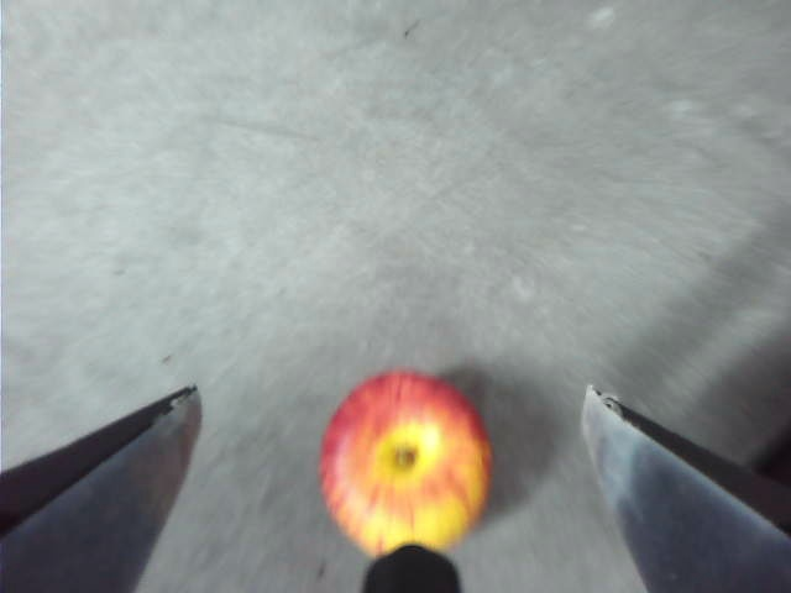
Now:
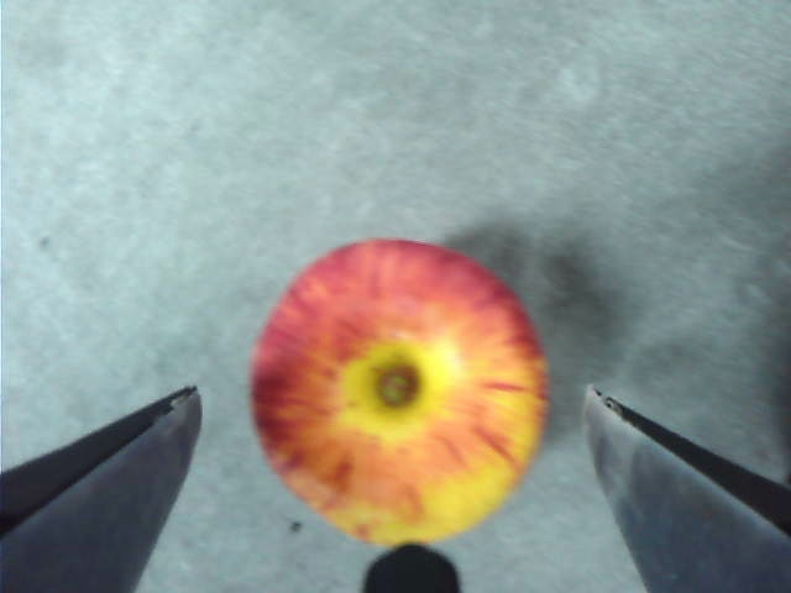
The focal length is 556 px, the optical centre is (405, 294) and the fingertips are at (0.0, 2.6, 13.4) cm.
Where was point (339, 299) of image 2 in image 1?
[378, 403]
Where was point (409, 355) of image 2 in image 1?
[413, 437]
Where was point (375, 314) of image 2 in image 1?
[396, 412]
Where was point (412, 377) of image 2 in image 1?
[413, 453]
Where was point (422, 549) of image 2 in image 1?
[420, 548]
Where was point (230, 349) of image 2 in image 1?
[289, 438]
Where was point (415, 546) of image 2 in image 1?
[415, 546]
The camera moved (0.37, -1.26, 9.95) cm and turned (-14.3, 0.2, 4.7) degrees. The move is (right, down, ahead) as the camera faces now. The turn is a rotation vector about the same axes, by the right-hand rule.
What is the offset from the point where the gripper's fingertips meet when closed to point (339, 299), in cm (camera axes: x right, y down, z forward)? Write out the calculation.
Same point in image 1: (378, 403)
Lens distortion: small
With the camera's turn undone = (378, 403) rotated by (14.3, -0.2, -4.7) degrees = (380, 265)
Parallax in x = 380 − 339 = 41 px
Pixels from centre = 380 − 405 = -25 px
Depth = (focal length × move right − pixels from centre × move ahead) / parallax = (556 × 0.37 − (-25) × 9.95) / 41 = (205.72 − (-248.75)) / 41 = 454.47 / 41 = 11.1 cm
Right of the camera = (x − centre x) × depth / focal length = (339 − 405) × 11.1 / 556 = -1.3 cm
Down from the camera = (y − centre y) × depth / focal length = (299 − 294) × 11.1 / 556 = 0.1 cm
From the fingertips = (right, down, depth) − fingertips = (-1.3, 0.1, 11.1) − (0.0, 2.6, 13.4) = (-1.3, -2.5, -2.3) cm
Would closing now pinch that exact spot? no
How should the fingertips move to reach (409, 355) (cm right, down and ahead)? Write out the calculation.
Same point in image 1: (413, 437)
Lens distortion: small
With the camera's turn undone = (413, 437) rotated by (14.3, -0.2, -4.7) degrees = (417, 294)
Parallax in y = 294 − 355 = -61 px
Pixels from centre = 294 − 294 = 0 px
Depth = (focal length × move down − pixels from centre × move ahead) / parallax = (556 × (-1.26) − 0 × 9.95) / (-61) = (-700.56 − 0) / (-61) = -700.56 / (-61) = 11.5 cm
Right of the camera = (x − centre x) × depth / focal length = (409 − 405) × 11.5 / 556 = 0.1 cm
Down from the camera = (y − centre y) × depth / focal length = (355 − 294) × 11.5 / 556 = 1.3 cm
From the fingertips = (right, down, depth) − fingertips = (0.1, 1.3, 11.5) − (0.0, 2.6, 13.4) = (0.1, -1.3, -1.9) cm
Would closing now pinch that exact spot? no
